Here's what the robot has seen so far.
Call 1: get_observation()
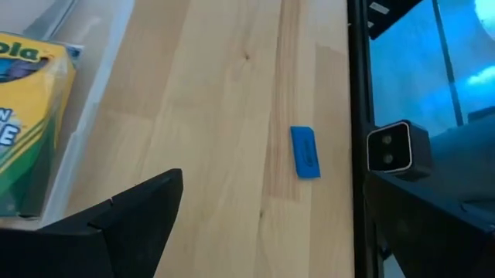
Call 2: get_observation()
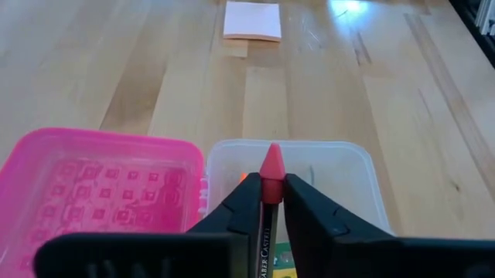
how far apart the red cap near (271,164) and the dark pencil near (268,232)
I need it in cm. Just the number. 2.7
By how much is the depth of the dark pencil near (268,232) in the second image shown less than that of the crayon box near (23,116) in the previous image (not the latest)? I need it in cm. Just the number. 2.9
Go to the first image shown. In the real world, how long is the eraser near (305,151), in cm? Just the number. 5.0
